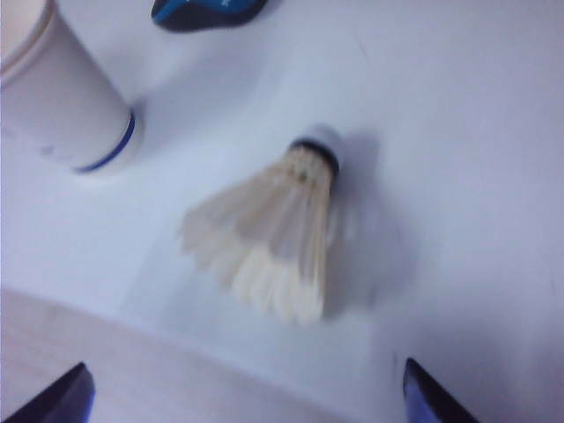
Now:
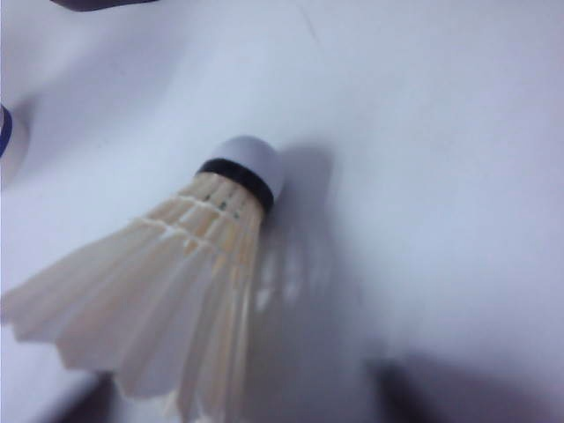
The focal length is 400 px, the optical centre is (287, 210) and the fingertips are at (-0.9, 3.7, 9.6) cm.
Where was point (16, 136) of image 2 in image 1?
[136, 128]
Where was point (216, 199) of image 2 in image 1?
[305, 162]
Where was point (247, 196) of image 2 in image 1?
[323, 162]
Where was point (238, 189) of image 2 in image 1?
[317, 157]
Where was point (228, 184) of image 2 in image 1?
[312, 153]
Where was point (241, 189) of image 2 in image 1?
[320, 158]
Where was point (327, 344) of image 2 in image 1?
[377, 263]
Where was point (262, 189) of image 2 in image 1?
[332, 158]
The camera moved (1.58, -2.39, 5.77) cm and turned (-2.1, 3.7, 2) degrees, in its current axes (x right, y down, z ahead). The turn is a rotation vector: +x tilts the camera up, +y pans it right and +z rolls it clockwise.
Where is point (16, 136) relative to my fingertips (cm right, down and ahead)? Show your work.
Match in image 1: (136, 128)
Lens distortion: small
Without the rotation = (136, 128) rotated by (2.1, -3.7, -2) degrees = (101, 116)
Shift in x = 101 - 16 = 85 px
Pixels from centre = 101 - 287 = -186 px
Depth = (focal length · move right - pixels from centre · move ahead) / shift = (400 · 1.58 - (-186) · 5.77) / 85 = (632 - (-1073.22)) / 85 = 1705.22 / 85 = 20.1 cm
Right of the camera = (x - centre x) · depth / focal length = (16 - 287) · 20.1 / 400 = -13.6 cm
Down from the camera = (y - centre y) · depth / focal length = (136 - 210) · 20.1 / 400 = -3.7 cm
Offset = (right, down, depth) - fingertips = (-13.6, -3.7, 20.1) - (-0.9, 3.7, 9.6) = (-12.7, -7.4, 10.5) cm
Between the fingers? no
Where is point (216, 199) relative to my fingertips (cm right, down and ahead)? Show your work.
Match in image 1: (305, 162)
Lens distortion: small
Without the rotation = (305, 162) rotated by (2.1, -3.7, -2) degrees = (277, 147)
Shift in x = 277 - 216 = 61 px
Pixels from centre = 277 - 287 = -10 px
Depth = (focal length · move right - pixels from centre · move ahead) / shift = (400 · 1.58 - (-10) · 5.77) / 61 = (632 - (-57.7)) / 61 = 689.7 / 61 = 11.3 cm
Right of the camera = (x - centre x) · depth / focal length = (216 - 287) · 11.3 / 400 = -2.0 cm
Down from the camera = (y - centre y) · depth / focal length = (199 - 210) · 11.3 / 400 = -0.3 cm
Offset = (right, down, depth) - fingertips = (-2.0, -0.3, 11.3) - (-0.9, 3.7, 9.6) = (-1.1, -4.0, 1.7) cm
Between the fingers? no
